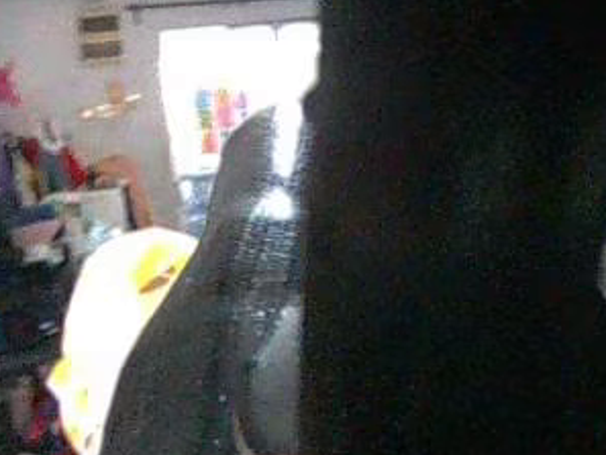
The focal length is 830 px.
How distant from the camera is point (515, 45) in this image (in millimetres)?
59

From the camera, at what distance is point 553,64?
59 mm

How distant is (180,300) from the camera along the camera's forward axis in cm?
7.1

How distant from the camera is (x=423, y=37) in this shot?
59mm

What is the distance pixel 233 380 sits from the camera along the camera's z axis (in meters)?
0.063

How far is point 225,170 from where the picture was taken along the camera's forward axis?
8.5cm
